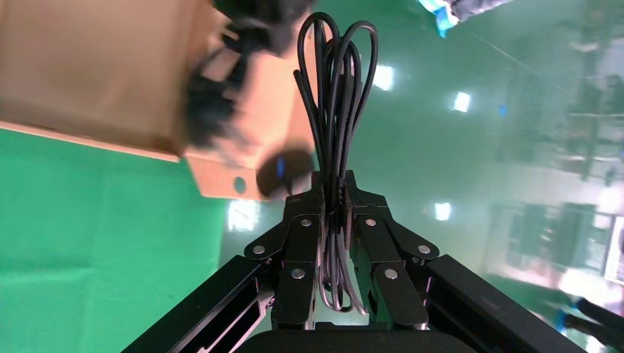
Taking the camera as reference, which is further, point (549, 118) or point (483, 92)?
point (549, 118)

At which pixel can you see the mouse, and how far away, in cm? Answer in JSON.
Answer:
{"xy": [283, 171], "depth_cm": 50.3}

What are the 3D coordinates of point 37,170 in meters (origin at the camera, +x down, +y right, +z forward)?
(-0.011, -0.296, 0.341)

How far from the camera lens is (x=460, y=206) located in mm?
846

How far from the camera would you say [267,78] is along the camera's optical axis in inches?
18.15

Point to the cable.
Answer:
(334,73)

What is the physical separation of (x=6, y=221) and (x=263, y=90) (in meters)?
0.33

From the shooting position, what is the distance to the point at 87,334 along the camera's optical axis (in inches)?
15.15

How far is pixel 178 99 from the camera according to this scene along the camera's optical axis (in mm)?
414

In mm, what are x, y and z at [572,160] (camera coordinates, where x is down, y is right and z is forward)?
(-80, 1068, 1311)

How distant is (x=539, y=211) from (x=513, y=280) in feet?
0.90

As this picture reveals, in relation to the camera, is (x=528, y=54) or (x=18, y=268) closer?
(x=18, y=268)

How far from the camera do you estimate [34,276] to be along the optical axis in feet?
1.15

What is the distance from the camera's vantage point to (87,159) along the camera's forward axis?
1.197 ft

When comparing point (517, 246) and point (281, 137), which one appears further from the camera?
point (517, 246)

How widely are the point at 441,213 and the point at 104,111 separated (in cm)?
72.4

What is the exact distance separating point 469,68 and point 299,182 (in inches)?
22.32

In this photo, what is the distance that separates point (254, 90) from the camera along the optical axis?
1.473 feet

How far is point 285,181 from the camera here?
0.51 meters
